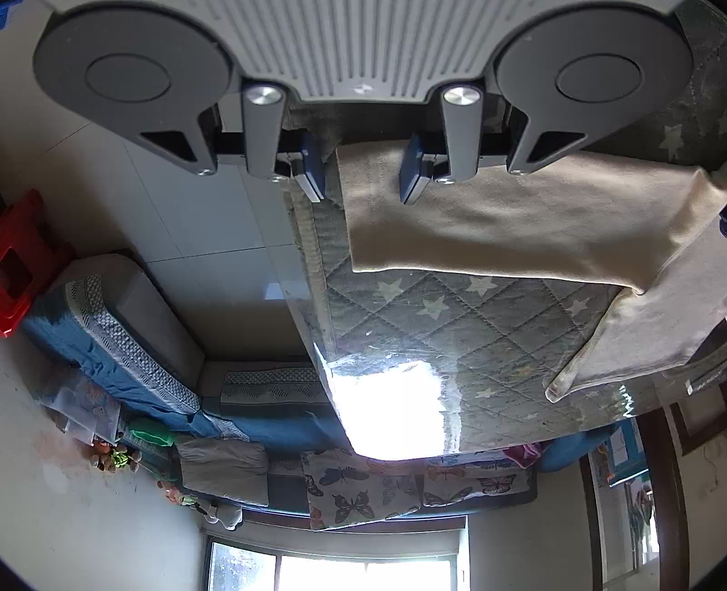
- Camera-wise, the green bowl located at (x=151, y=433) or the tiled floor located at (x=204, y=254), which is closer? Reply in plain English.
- The tiled floor is closer.
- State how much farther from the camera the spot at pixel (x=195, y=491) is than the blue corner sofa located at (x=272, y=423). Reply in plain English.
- It's 0.25 m farther away.
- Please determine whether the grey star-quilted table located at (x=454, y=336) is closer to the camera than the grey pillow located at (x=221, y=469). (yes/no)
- yes
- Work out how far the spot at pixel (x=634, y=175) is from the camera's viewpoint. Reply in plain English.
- Close to 0.14 m.
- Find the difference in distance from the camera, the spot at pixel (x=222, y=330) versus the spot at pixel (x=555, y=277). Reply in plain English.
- Roughly 1.24 m farther from the camera.
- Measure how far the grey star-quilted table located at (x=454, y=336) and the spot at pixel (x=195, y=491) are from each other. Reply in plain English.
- About 2.19 m apart.
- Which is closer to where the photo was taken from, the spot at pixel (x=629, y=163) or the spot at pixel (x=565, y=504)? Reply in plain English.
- the spot at pixel (x=629, y=163)
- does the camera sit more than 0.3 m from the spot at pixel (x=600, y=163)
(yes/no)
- no
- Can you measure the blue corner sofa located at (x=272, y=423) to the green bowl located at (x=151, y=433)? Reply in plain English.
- Best guess: 0.74 m.
